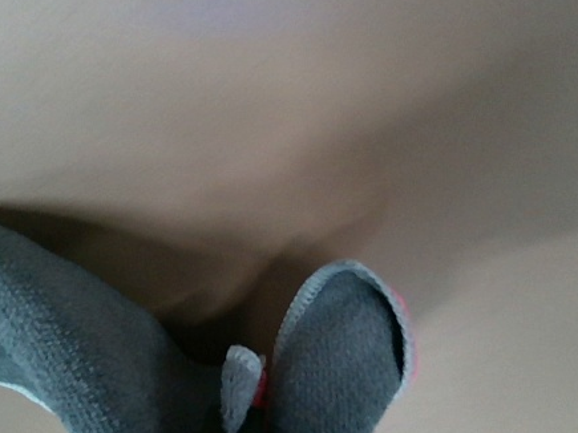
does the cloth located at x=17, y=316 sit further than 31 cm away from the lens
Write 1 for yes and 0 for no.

0

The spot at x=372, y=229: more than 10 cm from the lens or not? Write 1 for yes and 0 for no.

1

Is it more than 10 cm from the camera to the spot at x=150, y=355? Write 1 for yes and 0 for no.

1

